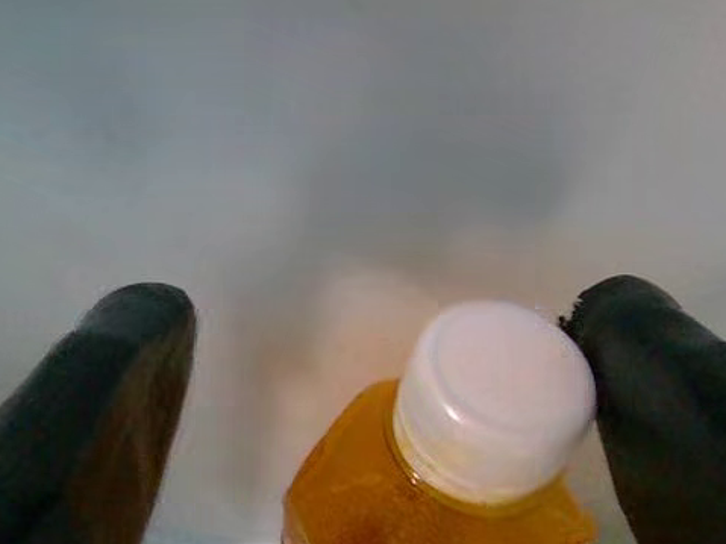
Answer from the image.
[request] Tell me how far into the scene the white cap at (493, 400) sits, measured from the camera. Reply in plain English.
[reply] Looks like 8.1 centimetres.
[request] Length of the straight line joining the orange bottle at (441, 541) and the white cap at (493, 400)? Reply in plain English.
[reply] The distance is about 2.6 centimetres.
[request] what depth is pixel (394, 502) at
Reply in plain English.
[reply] Pixel (394, 502) sits about 9.2 centimetres away.
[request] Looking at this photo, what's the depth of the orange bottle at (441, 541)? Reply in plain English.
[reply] It's about 9.0 centimetres away.
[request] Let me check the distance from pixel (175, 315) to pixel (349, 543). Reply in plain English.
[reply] approx 4.4 centimetres
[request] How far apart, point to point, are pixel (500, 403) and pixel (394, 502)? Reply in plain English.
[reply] Best guess: 2.5 centimetres.
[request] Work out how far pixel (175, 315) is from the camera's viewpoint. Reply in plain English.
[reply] About 8.6 centimetres from the camera.
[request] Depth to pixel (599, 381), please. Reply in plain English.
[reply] Roughly 8.6 centimetres from the viewpoint.
